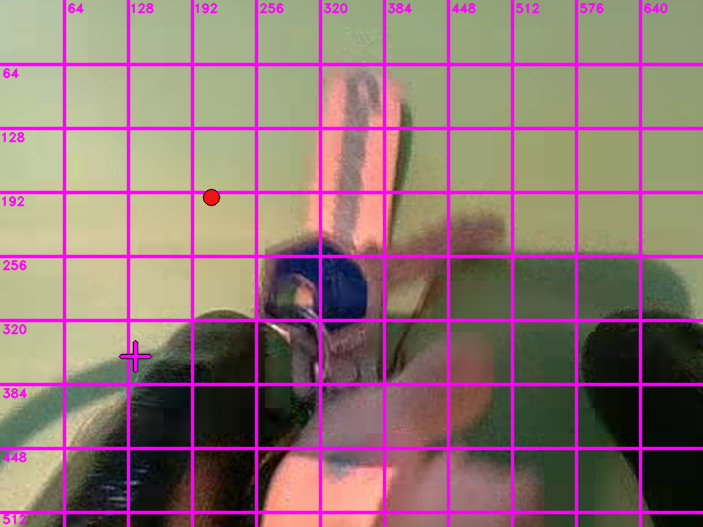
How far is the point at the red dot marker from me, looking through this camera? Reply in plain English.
It's roughly 12 cm from the lens.

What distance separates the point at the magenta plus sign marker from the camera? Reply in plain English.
10 cm, roughly.

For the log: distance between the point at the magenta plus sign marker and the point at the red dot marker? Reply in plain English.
Roughly 3 cm.

